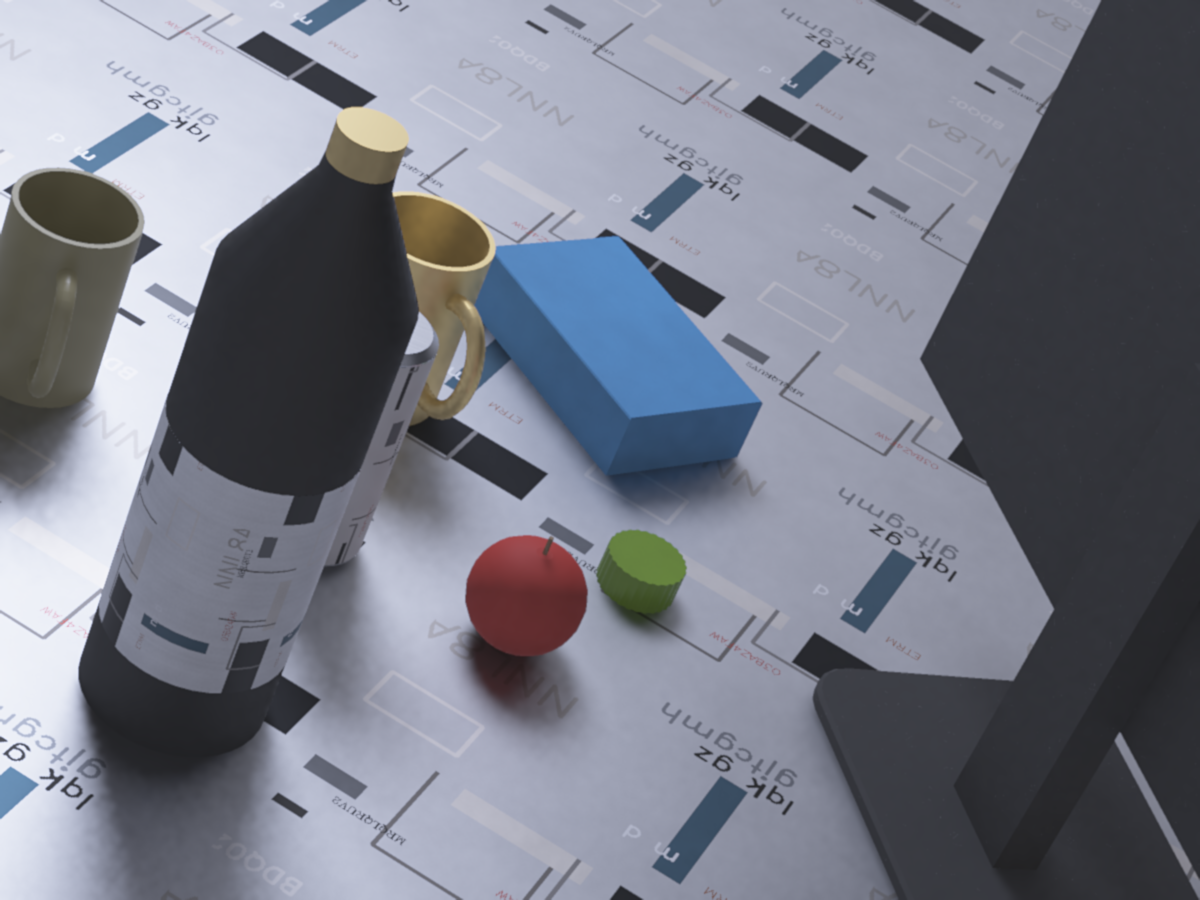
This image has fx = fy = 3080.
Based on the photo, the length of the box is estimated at 16 centimetres.
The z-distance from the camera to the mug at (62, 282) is 146 centimetres.
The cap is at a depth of 156 centimetres.
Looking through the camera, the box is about 166 centimetres away.
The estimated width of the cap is 4 centimetres.
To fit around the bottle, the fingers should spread 9 centimetres.
